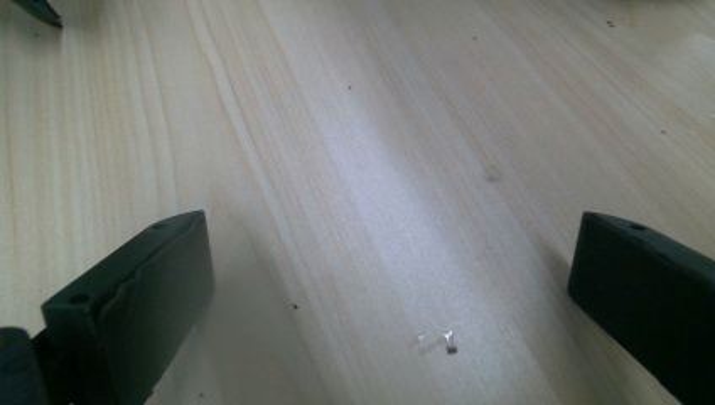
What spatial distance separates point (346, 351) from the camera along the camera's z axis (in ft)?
0.293

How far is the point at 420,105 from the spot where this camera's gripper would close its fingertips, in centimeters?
4.3

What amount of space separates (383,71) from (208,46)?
6.8 cm

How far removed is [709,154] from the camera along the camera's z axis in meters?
0.115

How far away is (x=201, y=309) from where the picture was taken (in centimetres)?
8.8

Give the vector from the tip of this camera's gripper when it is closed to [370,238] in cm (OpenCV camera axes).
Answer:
(-0.5, 0.4, -1.0)

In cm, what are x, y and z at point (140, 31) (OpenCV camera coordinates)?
(-8.5, -6.8, 14.4)

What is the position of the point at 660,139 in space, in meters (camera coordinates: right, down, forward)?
(0.098, -0.020, 0.118)

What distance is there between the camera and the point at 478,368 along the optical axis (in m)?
0.087

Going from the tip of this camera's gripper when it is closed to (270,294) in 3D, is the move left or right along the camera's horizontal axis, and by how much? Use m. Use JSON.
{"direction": "left", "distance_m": 0.031}

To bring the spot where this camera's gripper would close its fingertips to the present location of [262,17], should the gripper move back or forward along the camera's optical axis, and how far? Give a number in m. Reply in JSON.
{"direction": "forward", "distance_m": 0.035}

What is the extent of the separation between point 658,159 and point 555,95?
0.122 ft

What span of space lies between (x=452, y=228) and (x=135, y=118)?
0.110 metres

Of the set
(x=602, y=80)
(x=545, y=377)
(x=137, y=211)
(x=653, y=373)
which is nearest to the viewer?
(x=653, y=373)

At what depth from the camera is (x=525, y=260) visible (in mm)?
100

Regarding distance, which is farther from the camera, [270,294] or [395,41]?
[395,41]

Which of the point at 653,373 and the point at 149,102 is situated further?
the point at 149,102

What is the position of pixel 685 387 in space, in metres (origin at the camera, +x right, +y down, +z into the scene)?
(0.055, 0.031, 0.061)

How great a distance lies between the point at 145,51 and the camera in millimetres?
139

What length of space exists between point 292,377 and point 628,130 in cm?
12.7

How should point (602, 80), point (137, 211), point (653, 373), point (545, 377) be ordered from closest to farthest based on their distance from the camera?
point (653, 373) → point (545, 377) → point (137, 211) → point (602, 80)

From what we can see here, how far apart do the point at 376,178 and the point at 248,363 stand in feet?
0.200

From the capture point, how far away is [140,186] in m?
0.111

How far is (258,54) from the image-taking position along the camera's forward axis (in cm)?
13.7

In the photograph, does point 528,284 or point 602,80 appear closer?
point 528,284

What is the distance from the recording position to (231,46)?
0.139m

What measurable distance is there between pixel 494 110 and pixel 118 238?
123mm
